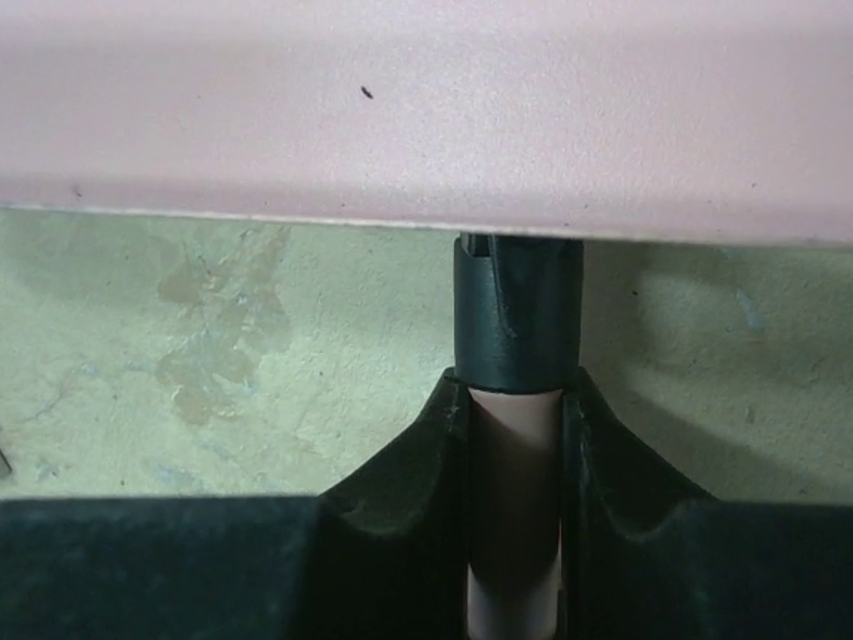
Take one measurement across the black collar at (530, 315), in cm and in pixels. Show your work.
Real span ≈ 2.2 cm
Opposite edges: (455, 311), (580, 318)
Apparent span = √((580 - 455)² + (318 - 311)²) = 125 px
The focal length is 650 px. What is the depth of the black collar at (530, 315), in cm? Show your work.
Distance from the camera = focal length × real span / apparent span = 650 × 2.2 / 125 = 11.4 cm
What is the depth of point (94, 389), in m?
0.21
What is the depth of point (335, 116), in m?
0.09
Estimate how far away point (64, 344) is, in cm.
21.2
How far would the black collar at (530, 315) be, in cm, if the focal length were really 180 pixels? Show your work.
Distance from the camera = focal length × real span / apparent span = 180 × 2.2 / 125 = 3.2 cm
